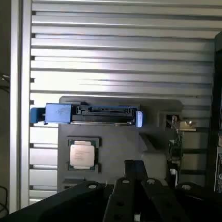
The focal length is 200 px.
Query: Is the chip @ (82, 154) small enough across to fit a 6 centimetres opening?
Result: Yes
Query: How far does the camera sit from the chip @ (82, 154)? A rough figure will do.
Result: 35 centimetres
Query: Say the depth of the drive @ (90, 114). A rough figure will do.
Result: 21 centimetres
